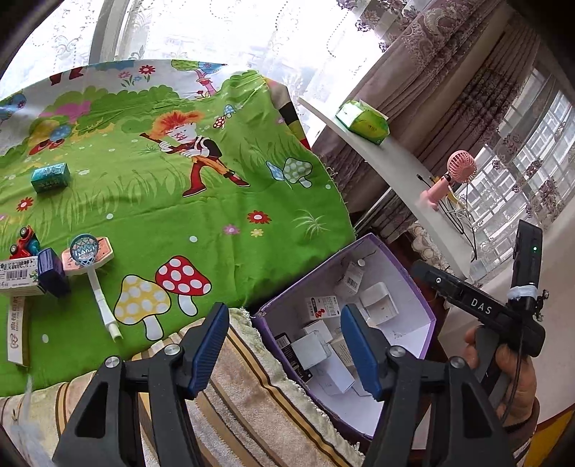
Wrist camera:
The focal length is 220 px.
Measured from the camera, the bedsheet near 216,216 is 0.30 m away.
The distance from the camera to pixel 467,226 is 0.66 m.
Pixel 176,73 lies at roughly 0.39 m from the camera.
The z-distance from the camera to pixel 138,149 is 0.31 m.
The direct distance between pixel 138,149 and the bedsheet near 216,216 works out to 0.21 m.
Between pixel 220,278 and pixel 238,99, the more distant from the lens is pixel 238,99.
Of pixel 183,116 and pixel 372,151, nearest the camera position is pixel 183,116.
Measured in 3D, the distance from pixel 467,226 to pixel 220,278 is 0.91 m.
